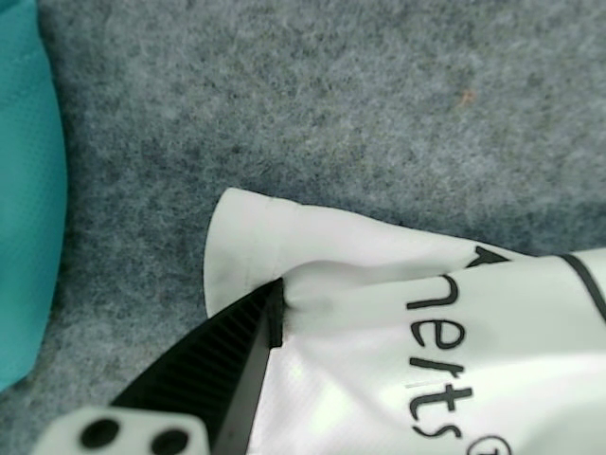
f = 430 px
Does pixel (598, 154) lie beyond 5 centimetres of the camera? Write 1 for yes and 0 for no. 1
Does pixel (8, 82) lie beyond 20 centimetres of the camera? Write 1 for yes and 0 for no. 0
Does pixel (258, 193) lie beyond 30 centimetres of the camera? Write 1 for yes and 0 for no. 0
